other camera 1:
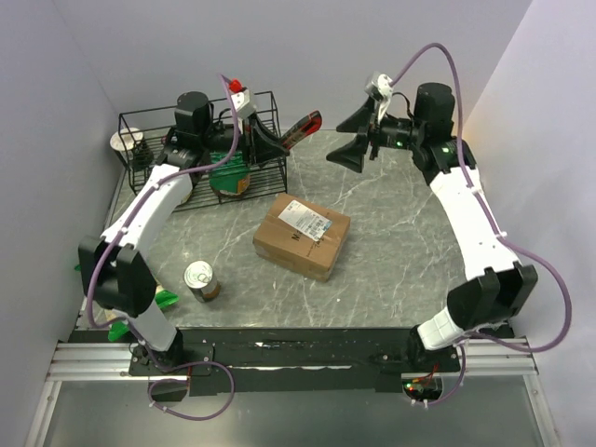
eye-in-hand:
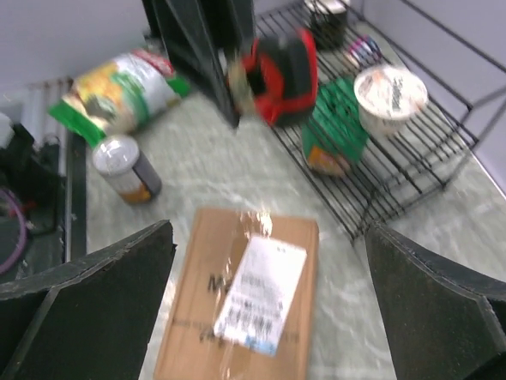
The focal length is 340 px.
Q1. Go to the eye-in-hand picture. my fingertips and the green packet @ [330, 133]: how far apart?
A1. Approx. 37.9 centimetres.

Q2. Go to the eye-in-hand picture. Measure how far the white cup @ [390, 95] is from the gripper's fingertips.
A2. Approx. 36.2 centimetres.

